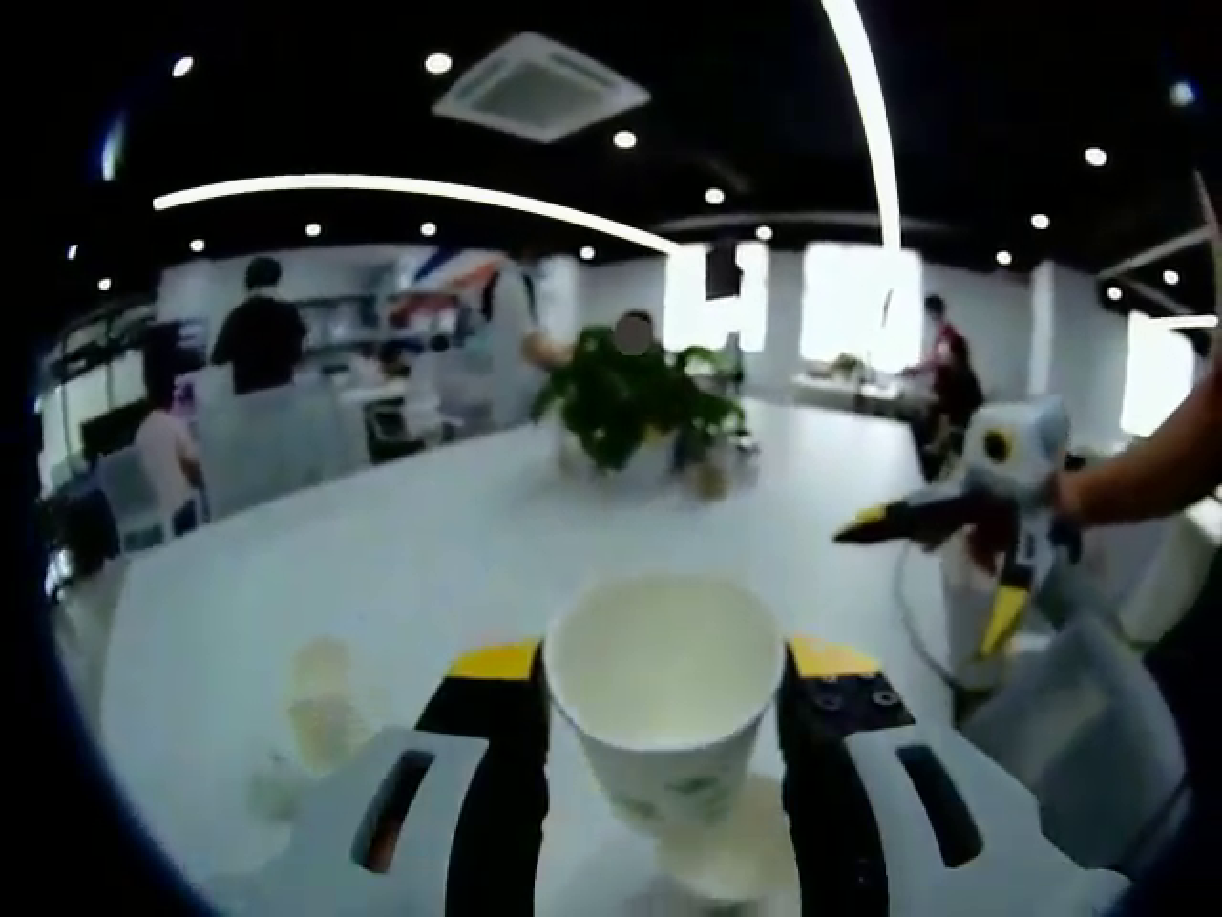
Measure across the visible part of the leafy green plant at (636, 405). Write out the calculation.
Real span ≈ 38.3 cm
Endpoints: (544, 385), (744, 429)
Span in the image = √((744 - 544)² + (429 - 385)²) = 205 px
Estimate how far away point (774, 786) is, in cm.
22.0
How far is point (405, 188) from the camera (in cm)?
236.4
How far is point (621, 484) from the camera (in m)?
0.789
